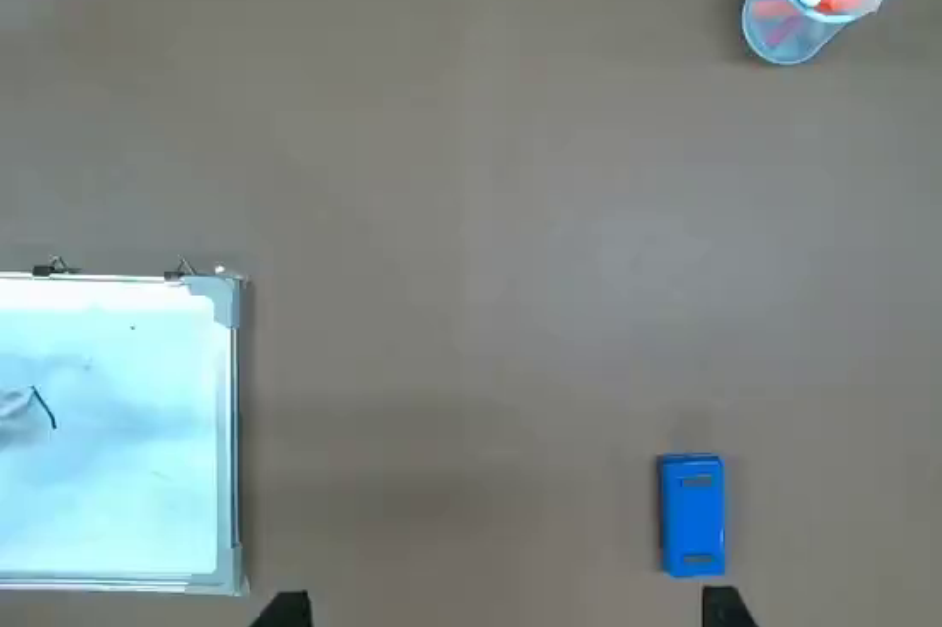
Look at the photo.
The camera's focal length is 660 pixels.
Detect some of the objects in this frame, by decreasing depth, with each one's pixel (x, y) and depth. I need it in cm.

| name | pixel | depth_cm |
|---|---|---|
| small whiteboard | [118, 395] | 60.7 |
| blue whiteboard eraser | [693, 518] | 59.7 |

